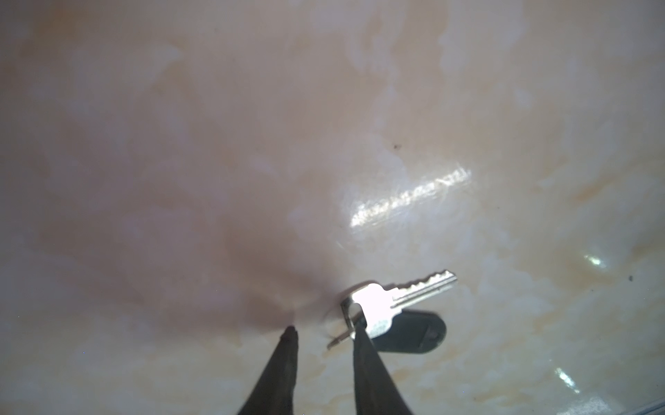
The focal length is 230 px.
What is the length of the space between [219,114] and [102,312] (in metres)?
0.08

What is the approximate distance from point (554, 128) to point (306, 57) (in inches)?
3.53

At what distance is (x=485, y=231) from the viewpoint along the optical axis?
0.10 metres

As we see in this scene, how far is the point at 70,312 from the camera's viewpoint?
0.08 meters

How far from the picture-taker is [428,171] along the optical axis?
0.08 m

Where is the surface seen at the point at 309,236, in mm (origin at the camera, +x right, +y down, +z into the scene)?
(-5, 10, 86)

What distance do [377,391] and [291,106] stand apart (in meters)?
0.08

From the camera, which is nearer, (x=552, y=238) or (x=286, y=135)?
(x=286, y=135)

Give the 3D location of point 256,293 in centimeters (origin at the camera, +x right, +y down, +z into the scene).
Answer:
(-2.7, 3.2, 9.2)

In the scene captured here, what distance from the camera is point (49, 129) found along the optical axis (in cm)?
6.2

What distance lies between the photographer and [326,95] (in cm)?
6.8

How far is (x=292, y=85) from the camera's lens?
0.07 m

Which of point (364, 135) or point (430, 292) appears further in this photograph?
point (430, 292)

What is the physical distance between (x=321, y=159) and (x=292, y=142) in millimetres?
10

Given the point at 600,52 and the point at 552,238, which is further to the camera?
the point at 552,238

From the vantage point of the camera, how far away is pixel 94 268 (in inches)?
3.10

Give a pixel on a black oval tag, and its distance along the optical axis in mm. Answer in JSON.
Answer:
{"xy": [414, 332], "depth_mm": 112}

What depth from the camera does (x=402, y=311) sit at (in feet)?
0.35
